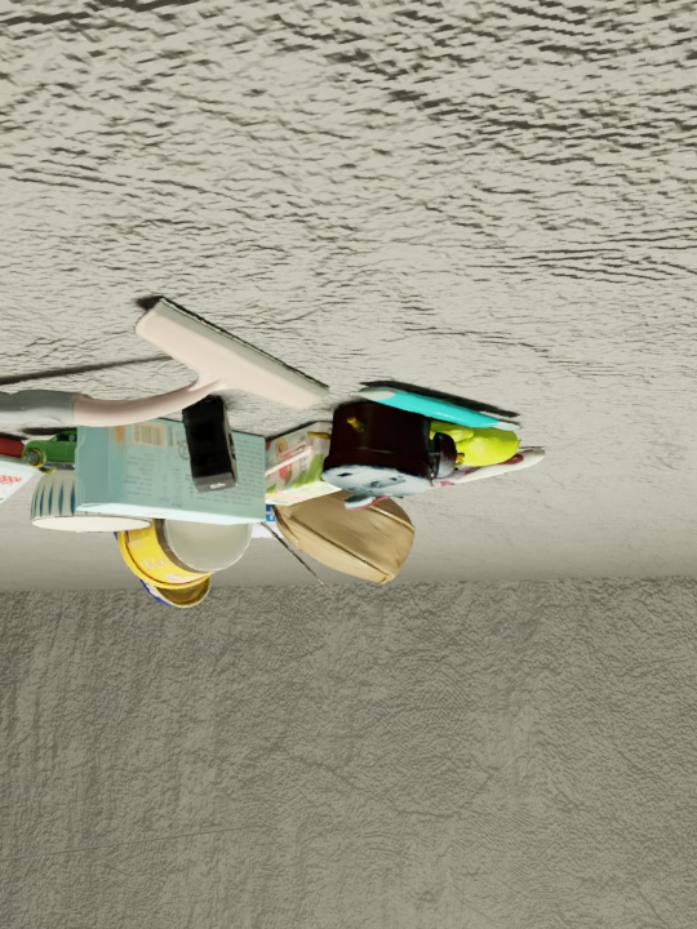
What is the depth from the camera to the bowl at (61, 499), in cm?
112.9
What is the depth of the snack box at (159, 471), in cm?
97.9
